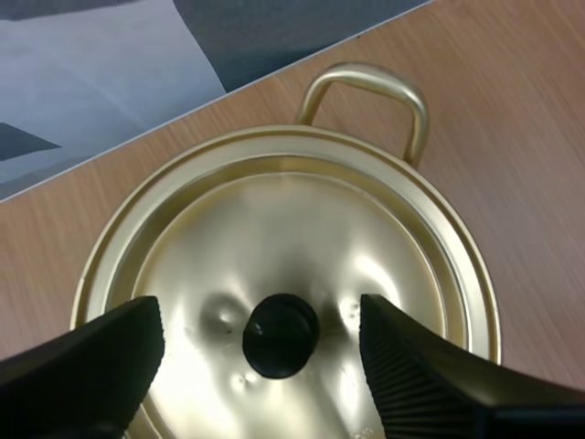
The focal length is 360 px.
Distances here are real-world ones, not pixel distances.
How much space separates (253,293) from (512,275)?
15.8 centimetres

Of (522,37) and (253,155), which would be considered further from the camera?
(522,37)

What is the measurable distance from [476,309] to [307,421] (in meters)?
0.080

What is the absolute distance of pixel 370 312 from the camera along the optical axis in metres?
0.108

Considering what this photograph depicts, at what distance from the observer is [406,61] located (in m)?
0.232

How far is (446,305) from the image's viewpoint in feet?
0.477

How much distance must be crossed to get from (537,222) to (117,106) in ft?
0.955

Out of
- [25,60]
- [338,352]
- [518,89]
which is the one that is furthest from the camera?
[518,89]

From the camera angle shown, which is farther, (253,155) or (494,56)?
(494,56)

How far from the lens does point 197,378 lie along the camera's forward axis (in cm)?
14.5

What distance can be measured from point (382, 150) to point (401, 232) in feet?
0.118

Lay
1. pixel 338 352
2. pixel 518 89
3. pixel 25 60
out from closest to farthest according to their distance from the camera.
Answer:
pixel 338 352
pixel 25 60
pixel 518 89

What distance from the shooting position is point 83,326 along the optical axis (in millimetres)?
88

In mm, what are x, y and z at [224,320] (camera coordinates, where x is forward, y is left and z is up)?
(145, 30, -42)

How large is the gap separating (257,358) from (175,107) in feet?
0.707

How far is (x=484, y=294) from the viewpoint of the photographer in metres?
0.141

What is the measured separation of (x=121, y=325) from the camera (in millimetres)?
94

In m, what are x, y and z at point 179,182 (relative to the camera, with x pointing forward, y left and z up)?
(0.154, 0.052, 0.016)

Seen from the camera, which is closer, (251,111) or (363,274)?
(363,274)

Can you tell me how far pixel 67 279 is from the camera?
0.733 feet

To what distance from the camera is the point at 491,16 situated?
233 millimetres

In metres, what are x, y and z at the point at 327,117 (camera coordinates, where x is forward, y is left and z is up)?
(0.229, -0.019, 0.065)

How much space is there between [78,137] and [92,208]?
0.333 ft
